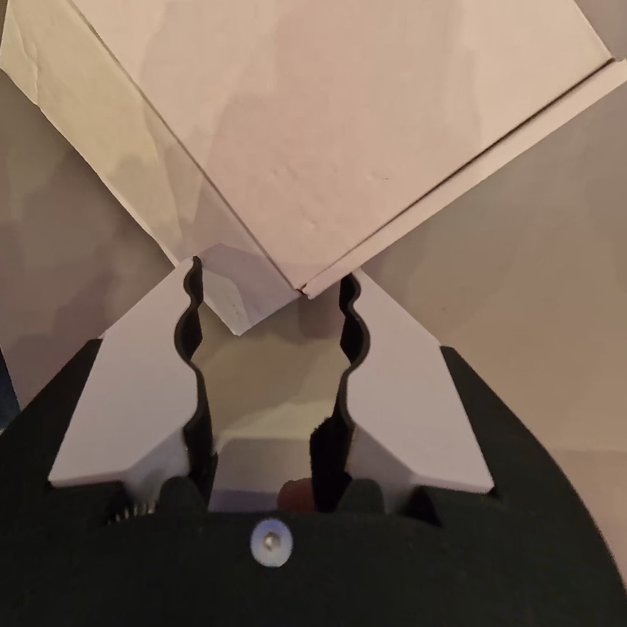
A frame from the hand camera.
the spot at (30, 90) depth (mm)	127
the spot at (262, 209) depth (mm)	118
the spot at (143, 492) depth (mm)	63
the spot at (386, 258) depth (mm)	172
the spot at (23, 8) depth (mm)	108
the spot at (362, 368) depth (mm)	86
